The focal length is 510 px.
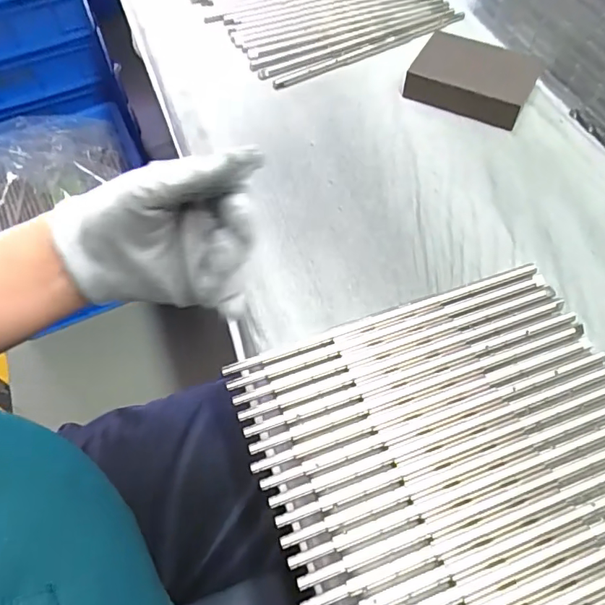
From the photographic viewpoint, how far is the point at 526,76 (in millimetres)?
433

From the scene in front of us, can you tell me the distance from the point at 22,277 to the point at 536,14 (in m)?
0.446

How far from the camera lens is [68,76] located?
112.1 centimetres

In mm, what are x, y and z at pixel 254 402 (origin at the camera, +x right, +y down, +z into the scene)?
(-27, 58, 290)

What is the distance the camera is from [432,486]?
26.1cm

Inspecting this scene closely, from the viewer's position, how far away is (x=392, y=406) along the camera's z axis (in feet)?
0.933

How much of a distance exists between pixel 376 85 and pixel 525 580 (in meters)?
0.387

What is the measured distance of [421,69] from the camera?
41.7 cm

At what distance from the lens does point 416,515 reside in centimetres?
25.4

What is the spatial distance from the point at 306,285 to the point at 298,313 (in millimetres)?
23

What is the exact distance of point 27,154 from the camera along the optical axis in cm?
99.4

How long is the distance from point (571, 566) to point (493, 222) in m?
0.220

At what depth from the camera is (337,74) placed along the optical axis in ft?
1.508

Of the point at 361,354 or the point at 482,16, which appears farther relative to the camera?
the point at 482,16

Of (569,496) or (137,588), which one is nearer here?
(137,588)

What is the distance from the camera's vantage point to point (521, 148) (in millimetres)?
399

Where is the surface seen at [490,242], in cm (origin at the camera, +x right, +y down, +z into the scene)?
(13.1, -4.2, 35.1)

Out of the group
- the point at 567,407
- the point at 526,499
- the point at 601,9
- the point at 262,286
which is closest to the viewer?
the point at 526,499

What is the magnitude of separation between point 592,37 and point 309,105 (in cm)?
22.4

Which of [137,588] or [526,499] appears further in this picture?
[526,499]

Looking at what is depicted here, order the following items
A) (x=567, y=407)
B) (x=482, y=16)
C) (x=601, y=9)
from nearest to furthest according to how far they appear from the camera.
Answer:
1. (x=567, y=407)
2. (x=601, y=9)
3. (x=482, y=16)

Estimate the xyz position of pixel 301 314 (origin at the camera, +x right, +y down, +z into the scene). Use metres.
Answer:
(-0.001, 0.008, 0.324)

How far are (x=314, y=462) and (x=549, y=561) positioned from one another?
0.402ft
